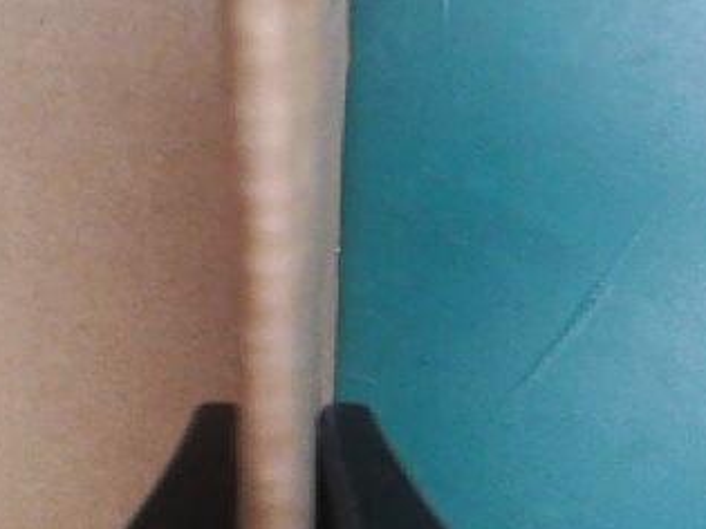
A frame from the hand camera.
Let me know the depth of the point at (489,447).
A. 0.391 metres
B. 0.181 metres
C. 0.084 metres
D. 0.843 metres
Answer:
B.
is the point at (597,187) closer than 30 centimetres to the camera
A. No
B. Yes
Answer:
B.
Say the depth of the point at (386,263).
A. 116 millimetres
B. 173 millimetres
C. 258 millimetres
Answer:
B.
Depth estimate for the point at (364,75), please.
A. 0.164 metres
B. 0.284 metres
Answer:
A.
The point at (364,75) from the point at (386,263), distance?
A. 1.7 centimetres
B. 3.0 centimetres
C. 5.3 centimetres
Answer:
B.
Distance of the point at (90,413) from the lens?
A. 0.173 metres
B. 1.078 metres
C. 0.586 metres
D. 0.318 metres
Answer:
A.
